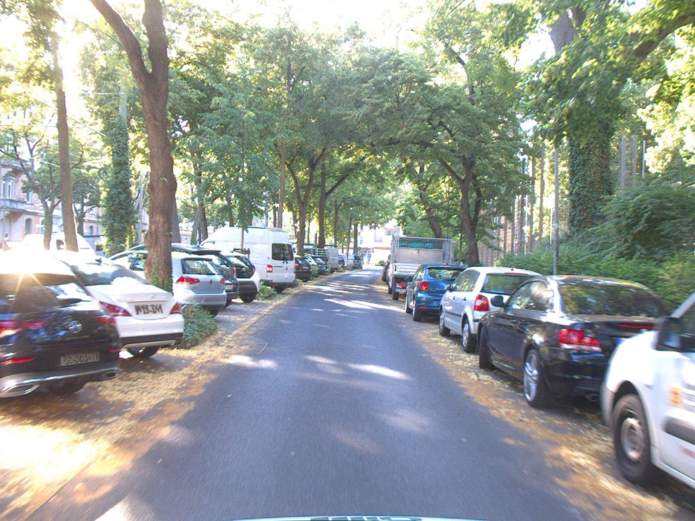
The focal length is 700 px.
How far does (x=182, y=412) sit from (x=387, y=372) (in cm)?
346

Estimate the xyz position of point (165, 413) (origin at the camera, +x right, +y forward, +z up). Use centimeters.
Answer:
(-182, 698, -146)

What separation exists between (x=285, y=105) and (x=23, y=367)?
2835 centimetres

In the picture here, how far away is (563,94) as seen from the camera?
13.3 meters

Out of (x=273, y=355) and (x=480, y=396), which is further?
(x=273, y=355)

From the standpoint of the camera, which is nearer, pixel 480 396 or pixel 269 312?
pixel 480 396

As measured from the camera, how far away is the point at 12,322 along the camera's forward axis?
606 centimetres

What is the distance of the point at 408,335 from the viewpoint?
569 inches

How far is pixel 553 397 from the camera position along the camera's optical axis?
7.59 meters

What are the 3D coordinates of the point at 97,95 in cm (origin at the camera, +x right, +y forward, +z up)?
(-973, 2701, 613)

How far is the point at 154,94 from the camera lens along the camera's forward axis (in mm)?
12367

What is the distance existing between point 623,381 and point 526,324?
2.99m

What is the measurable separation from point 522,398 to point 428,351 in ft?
12.9

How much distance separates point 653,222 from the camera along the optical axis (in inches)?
630

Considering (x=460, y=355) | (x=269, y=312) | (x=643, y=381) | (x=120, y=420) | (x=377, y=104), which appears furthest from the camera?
(x=377, y=104)

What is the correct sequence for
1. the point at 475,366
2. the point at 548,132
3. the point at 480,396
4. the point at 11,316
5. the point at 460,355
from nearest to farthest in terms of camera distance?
the point at 11,316 < the point at 480,396 < the point at 475,366 < the point at 460,355 < the point at 548,132

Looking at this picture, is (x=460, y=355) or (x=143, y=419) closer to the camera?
(x=143, y=419)

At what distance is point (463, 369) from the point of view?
33.4ft

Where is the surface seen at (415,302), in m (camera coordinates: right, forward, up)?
(1.75, 18.11, -1.04)

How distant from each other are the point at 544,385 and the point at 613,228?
10.6 meters

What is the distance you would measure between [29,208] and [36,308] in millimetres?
71048

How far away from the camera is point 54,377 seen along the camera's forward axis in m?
6.26

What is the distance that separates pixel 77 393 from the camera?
7.26 meters
